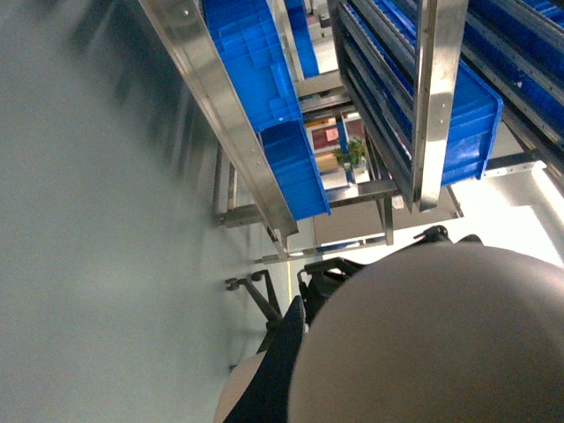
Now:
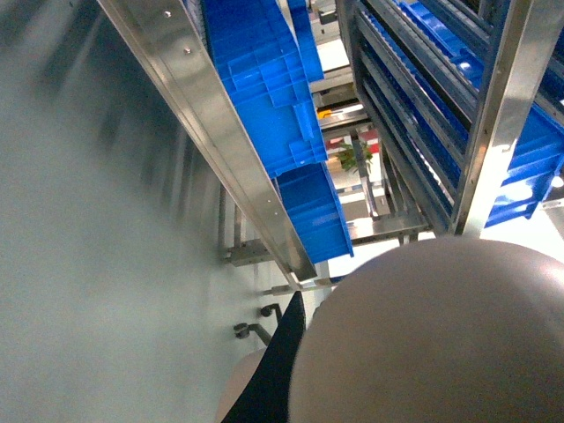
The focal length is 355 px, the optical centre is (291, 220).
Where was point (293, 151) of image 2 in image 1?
[272, 108]
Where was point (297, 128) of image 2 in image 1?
[275, 85]
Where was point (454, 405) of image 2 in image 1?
on the gripper
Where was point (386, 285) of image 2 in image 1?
on the gripper
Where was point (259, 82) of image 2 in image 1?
[242, 44]
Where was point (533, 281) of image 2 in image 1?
on the gripper
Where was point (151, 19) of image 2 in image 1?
out of view
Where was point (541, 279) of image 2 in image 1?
on the gripper
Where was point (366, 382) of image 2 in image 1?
on the gripper
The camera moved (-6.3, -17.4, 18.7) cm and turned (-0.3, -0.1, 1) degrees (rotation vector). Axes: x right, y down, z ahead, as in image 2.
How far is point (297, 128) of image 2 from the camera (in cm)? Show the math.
In image 1: (275, 85)
Lens distortion: small
Corrected for the turn = (275, 85) rotated by (0.3, 0.1, -1) degrees = (273, 83)
Disparity in y = 83 - 128 = -45 px
Pixels from centre = 83 - 220 = -137 px
Depth = (focal length * move down - pixels from centre * move ahead) / disparity = (355 * (-17.4) - (-137) * 18.7) / (-45) = (-6177 - (-2561.9)) / (-45) = -3615.1 / (-45) = 80.3 cm
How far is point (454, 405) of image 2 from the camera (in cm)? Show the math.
In image 1: it moves with the camera, so can't triangulate
Depth by eye: about 6.1 cm
